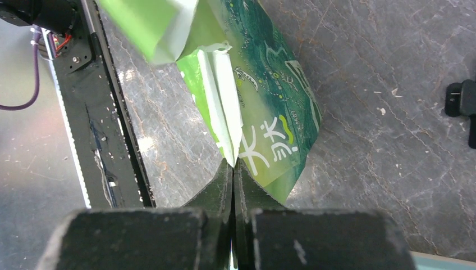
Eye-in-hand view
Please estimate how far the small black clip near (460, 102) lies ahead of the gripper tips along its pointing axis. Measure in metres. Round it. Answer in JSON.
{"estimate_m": 0.10}
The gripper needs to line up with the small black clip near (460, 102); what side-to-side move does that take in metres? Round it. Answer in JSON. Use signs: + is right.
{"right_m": 0.23}
